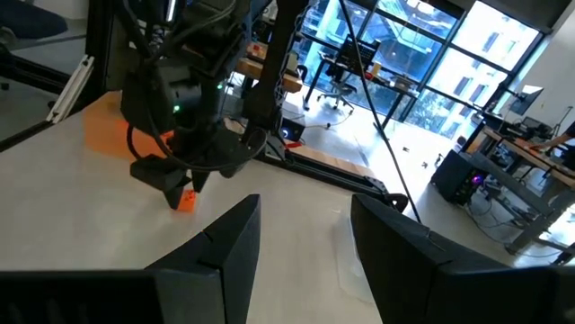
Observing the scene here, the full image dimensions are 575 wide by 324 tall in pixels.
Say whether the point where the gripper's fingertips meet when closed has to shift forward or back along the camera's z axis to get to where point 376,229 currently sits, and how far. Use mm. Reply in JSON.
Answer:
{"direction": "back", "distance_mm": 23}

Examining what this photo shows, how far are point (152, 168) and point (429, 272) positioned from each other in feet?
1.135

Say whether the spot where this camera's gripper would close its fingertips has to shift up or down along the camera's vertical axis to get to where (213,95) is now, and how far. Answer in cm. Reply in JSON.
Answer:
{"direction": "up", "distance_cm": 9.5}

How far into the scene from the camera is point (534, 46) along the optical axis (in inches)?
161.18

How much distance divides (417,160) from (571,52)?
96.31 inches

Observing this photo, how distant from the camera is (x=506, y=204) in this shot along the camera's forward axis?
2.972 meters

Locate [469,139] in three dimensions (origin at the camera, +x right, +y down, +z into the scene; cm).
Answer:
(229.0, -24.6, 360.7)

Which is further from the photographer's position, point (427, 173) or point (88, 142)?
point (427, 173)

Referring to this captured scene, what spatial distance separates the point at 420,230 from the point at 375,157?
11.123ft

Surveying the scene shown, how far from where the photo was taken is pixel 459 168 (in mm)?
3087

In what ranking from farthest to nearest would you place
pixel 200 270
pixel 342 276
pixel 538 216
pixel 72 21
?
pixel 72 21
pixel 538 216
pixel 342 276
pixel 200 270

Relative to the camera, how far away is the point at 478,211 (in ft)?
10.111

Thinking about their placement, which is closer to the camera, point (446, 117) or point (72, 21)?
point (72, 21)

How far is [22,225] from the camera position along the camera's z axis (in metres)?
0.343

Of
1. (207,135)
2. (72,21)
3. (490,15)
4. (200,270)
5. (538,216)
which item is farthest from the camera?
(490,15)

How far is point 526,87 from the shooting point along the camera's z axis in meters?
3.336

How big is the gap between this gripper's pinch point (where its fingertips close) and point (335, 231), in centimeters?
48.0

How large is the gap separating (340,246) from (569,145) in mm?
3647

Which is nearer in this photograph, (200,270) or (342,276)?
(200,270)

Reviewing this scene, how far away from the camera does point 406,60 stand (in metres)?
4.271

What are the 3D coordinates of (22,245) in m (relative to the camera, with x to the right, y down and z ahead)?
(-0.294, 0.096, 0.323)

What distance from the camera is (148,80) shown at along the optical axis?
0.939 feet

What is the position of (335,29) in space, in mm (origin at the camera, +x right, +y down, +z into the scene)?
(685, -1771, 3984)

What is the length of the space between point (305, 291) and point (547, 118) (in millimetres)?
5106

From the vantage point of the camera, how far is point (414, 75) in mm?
4341

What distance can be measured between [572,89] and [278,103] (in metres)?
5.048

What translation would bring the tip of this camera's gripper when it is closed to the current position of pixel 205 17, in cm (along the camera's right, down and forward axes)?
(-10.1, -17.7, 21.7)
